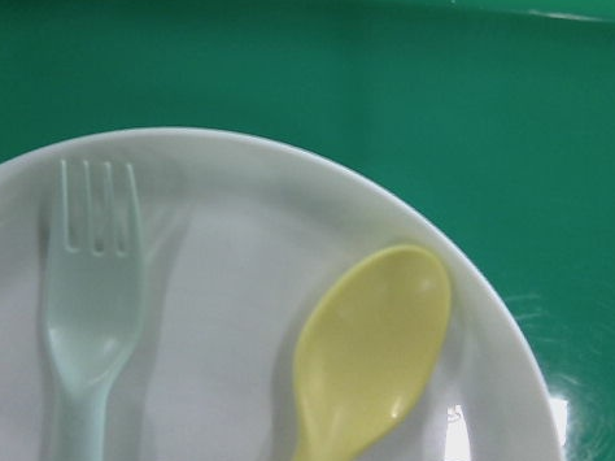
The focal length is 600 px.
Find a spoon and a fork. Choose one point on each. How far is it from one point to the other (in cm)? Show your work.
Spoon: pixel (369, 353), depth ≈ 14.8 cm
Fork: pixel (92, 307), depth ≈ 15.3 cm
Offset in the image plane ≈ 7.0 cm
Depth offset = 15.3 - 14.8 = 0.5 cm
Total distance = √(offset in the image plane² + depth offset²) = √(7.0² + 0.5²) = 7.0 cm
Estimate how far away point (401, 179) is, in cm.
16.0
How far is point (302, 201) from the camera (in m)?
0.146
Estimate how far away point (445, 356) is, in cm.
15.0
